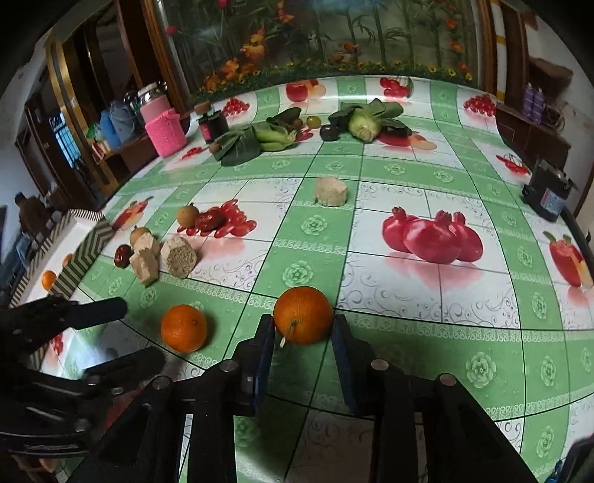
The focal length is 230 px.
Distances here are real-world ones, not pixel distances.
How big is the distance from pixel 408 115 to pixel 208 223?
0.42m

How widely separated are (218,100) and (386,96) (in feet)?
3.72

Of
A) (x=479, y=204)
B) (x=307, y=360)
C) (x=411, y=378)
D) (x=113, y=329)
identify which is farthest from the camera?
(x=479, y=204)

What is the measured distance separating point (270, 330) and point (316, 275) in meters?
0.06

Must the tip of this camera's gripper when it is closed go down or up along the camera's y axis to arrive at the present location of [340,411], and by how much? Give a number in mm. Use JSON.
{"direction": "down", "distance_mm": 38}

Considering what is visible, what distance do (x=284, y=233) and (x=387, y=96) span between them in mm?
403

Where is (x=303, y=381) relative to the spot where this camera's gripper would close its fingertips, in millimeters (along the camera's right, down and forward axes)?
(1, 27, -17)

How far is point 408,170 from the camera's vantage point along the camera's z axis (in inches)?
8.63

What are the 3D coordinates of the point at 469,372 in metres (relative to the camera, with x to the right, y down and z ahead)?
(0.098, 0.062, 0.093)

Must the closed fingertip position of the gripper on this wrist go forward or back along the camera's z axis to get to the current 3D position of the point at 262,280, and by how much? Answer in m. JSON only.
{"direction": "forward", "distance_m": 0.031}

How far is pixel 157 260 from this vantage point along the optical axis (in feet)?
0.65

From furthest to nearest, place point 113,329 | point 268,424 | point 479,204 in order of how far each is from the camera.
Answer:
point 479,204
point 113,329
point 268,424

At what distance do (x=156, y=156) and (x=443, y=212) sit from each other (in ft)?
2.02

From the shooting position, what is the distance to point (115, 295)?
0.18 m

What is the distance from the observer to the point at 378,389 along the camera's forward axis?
6.8 cm

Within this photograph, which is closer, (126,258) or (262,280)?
(262,280)

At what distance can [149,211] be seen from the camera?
0.879 feet

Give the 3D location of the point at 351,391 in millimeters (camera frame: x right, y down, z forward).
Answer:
(18, 44, 70)

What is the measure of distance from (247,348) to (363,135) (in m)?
0.29

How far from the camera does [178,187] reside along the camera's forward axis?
29.3 centimetres

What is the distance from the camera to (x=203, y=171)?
1.002 feet

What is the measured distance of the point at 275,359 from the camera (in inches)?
4.84

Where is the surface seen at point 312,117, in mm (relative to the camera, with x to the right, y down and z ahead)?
(22, -248, 328)

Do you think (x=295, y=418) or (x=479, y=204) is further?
(x=479, y=204)

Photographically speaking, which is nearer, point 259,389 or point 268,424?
point 259,389

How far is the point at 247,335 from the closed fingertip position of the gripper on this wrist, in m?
0.03

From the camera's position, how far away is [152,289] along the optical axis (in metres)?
0.17
